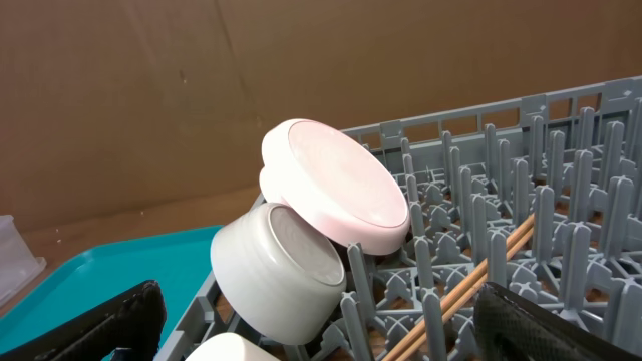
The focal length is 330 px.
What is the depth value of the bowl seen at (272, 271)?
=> 23.1 cm
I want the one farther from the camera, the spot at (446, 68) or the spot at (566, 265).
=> the spot at (446, 68)
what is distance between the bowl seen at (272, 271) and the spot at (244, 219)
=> 5.4 cm
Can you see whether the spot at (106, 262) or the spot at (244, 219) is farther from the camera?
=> the spot at (106, 262)
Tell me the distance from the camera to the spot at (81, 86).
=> 58.2 cm
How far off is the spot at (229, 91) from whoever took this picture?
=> 57.2 cm
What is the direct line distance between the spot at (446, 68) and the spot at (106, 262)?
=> 63.7 cm
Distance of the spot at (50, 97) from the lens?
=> 59.5 cm
